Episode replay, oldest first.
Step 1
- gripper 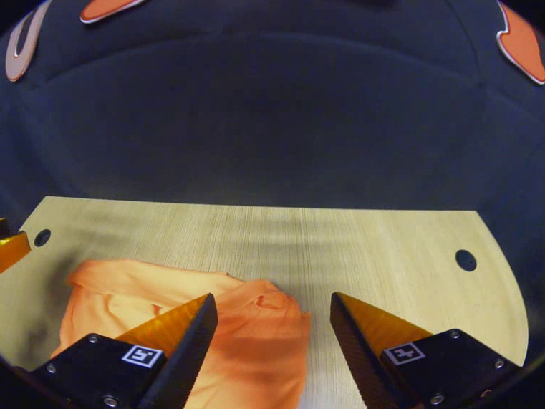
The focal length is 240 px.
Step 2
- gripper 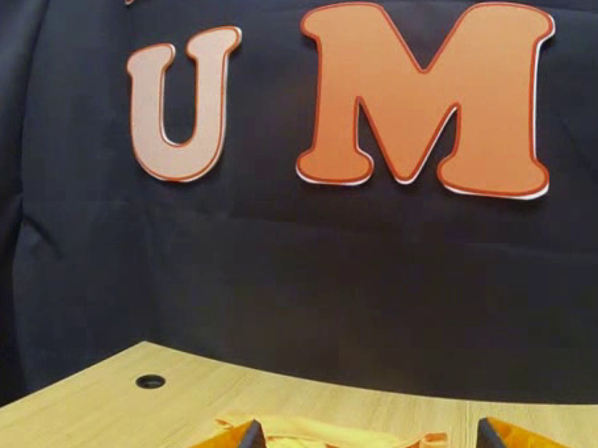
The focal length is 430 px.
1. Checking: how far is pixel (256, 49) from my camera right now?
60.6 centimeters
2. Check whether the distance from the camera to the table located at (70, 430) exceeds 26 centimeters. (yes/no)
yes
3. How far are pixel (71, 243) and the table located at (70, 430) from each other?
42.6 centimeters
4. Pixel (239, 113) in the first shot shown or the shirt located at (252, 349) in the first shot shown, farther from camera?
pixel (239, 113) in the first shot shown
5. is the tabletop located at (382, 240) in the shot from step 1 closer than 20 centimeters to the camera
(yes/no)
no
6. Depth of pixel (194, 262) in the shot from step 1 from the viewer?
29.5 centimeters
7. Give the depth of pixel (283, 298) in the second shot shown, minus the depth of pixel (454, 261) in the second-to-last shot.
39.6 centimeters
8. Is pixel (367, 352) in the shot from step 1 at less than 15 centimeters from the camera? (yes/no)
yes
